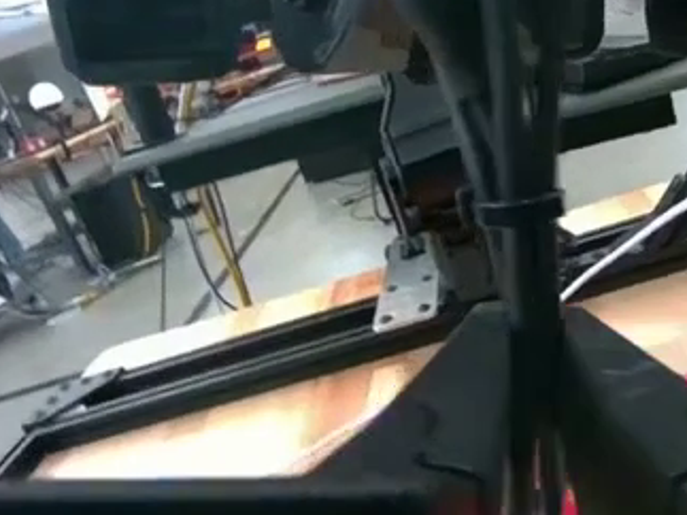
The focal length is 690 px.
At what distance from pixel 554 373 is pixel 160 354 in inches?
24.05

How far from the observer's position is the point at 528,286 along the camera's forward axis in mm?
89

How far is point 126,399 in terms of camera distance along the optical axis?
23.34 inches

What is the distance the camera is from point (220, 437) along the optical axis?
51.4 cm

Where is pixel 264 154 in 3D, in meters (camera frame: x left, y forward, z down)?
(0.102, 0.962, -0.141)

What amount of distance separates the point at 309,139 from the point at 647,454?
2.930 feet

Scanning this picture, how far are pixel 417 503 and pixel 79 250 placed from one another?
443.9cm

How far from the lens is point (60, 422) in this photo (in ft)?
1.965

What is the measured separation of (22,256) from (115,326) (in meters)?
1.278

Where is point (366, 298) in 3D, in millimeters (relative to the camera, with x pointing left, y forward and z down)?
(-22, 588, 34)

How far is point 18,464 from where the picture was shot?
1.876 ft

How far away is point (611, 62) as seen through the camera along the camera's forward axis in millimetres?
814

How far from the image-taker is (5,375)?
3362 millimetres

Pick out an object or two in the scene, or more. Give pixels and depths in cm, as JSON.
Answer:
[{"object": "thin dark stick", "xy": [517, 252], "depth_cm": 8.9}]

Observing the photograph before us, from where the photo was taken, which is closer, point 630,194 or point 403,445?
point 403,445

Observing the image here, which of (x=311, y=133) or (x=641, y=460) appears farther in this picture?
(x=311, y=133)

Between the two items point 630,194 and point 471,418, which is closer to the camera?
point 471,418

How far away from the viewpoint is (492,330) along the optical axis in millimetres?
92
